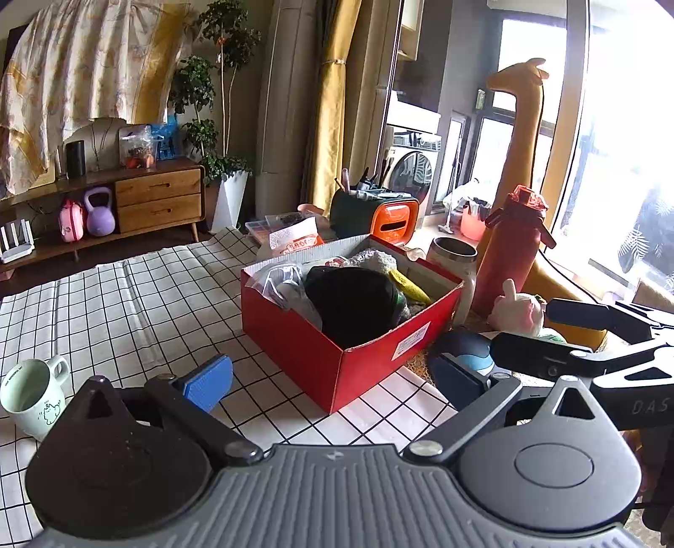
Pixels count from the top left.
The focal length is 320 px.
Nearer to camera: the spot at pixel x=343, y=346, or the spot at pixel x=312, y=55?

The spot at pixel x=343, y=346

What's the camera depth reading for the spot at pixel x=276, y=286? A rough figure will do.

Approximately 375 mm

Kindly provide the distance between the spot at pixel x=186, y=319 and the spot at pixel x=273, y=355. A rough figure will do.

Approximately 169 mm

